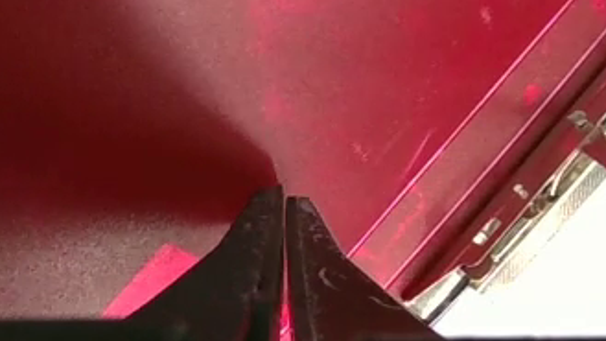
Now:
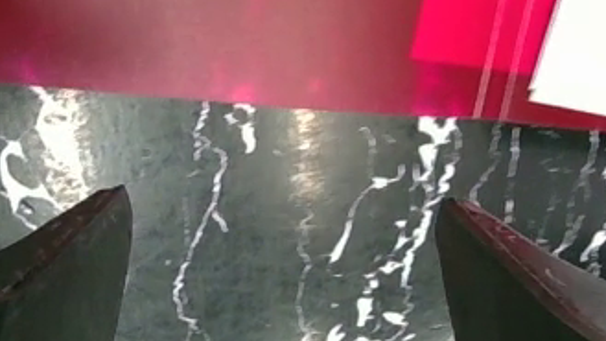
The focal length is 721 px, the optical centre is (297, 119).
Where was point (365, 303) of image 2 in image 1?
out of view
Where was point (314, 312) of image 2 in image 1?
out of view
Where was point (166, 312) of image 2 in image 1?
out of view
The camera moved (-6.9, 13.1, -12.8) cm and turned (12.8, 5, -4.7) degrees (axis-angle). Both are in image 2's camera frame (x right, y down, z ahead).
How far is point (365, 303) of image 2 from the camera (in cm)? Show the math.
Same point in image 1: out of view, so can't triangulate
Depth by eye ≈ 32.2 cm
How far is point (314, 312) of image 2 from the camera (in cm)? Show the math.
Same point in image 1: out of view, so can't triangulate
Depth by eye ≈ 30.7 cm
